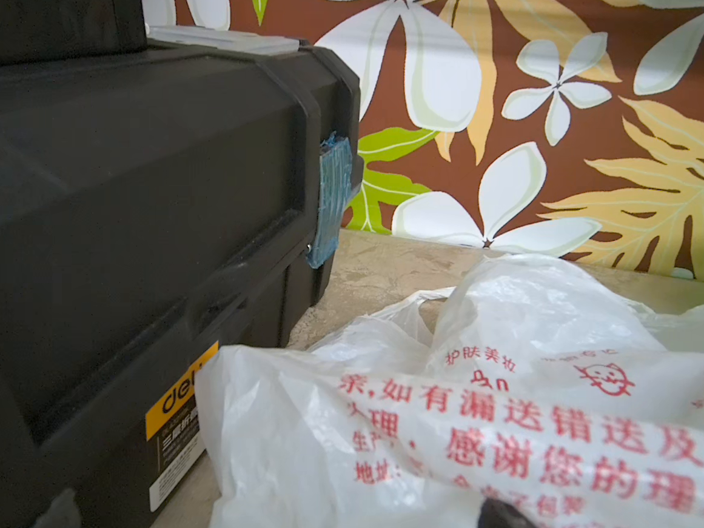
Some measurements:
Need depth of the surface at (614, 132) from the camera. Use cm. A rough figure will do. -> 48
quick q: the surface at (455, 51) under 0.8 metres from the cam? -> yes
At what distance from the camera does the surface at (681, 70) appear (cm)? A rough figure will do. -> 46
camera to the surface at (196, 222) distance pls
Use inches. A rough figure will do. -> 6
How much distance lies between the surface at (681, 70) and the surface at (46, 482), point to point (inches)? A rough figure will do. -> 23
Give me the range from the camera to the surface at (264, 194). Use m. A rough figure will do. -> 0.19
